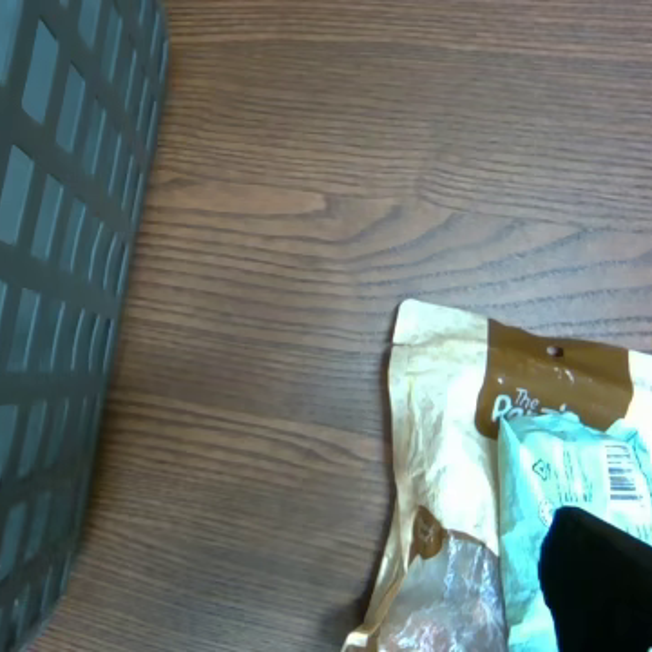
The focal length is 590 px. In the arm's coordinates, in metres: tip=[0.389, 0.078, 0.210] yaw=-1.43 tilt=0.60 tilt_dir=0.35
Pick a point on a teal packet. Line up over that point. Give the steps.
Teal packet: at (573, 464)
Spot straight below the gripper: (302, 444)
Gap right in the image ≈ 0.116 m
Gap up in the image ≈ -0.003 m
Image right, in the arm's axes = (cos(yaw), sin(yaw)) = (cos(-1.43), sin(-1.43)) = (0.140, -0.990)
Image up, in the arm's axes = (-sin(yaw), cos(yaw)) = (0.990, 0.140)
Move = gap right × image right + gap up × image up = 0.116 × (0.140, -0.990) + (-0.003) × (0.990, 0.140) = (0.013, -0.115) m
Target = tip + move = (0.389, 0.078) + (0.013, -0.115) = (0.402, -0.037) m
Distance to move = √(0.013² + (-0.115)²) = 0.116 m
Lined up before moving (within 0.02 m)? 0.116 ≥ 0.02, so no
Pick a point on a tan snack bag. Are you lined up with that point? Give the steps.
Tan snack bag: at (480, 372)
Spot straight below the gripper: (302, 444)
Gap right in the image ≈ 0.084 m
Gap up in the image ≈ 0.037 m
Image right, in the arm's axes = (cos(yaw), sin(yaw)) = (cos(-1.43), sin(-1.43)) = (0.140, -0.990)
Image up, in the arm's axes = (-sin(yaw), cos(yaw)) = (0.990, 0.140)
Move = gap right × image right + gap up × image up = 0.084 × (0.140, -0.990) + 0.037 × (0.990, 0.140) = (0.048, -0.078) m
Target = tip + move = (0.389, 0.078) + (0.048, -0.078) = (0.437, 0.000) m
Distance to move = √(0.048² + (-0.078)²) = 0.092 m
Lined up (within 0.02 m)? 0.092 ≥ 0.02, so no
